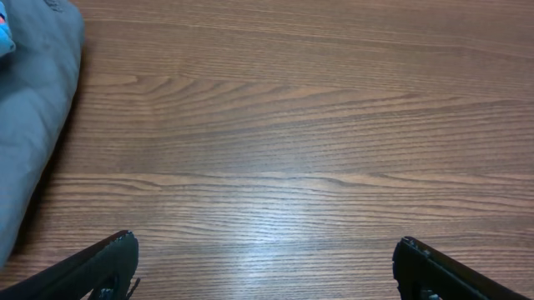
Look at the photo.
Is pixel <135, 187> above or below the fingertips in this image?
above
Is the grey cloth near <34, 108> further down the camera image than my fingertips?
no
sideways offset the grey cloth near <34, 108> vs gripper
left by 0.195 m
